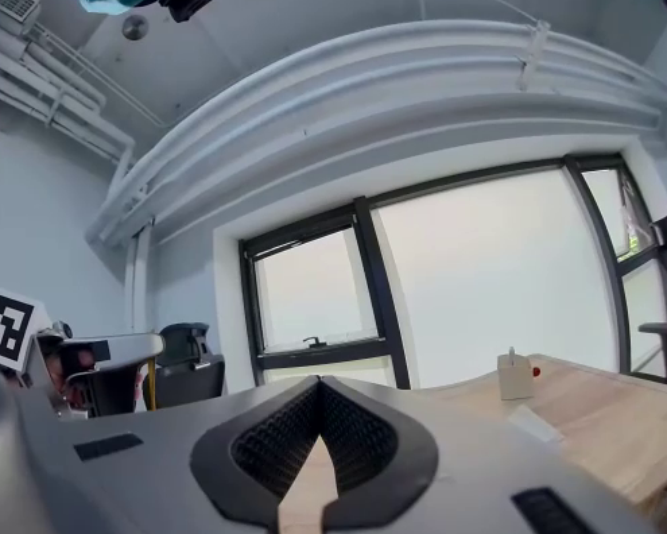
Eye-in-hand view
the spot at (338, 409) z-depth	3.3 in
the spot at (368, 301) depth estimate	44.7 in
the spot at (368, 301) ↔ the spot at (206, 219) distance	45.5 in
farther item, the spot at (322, 345) vs the spot at (360, 397)	the spot at (322, 345)
the spot at (206, 219) range from camera	47.0 in
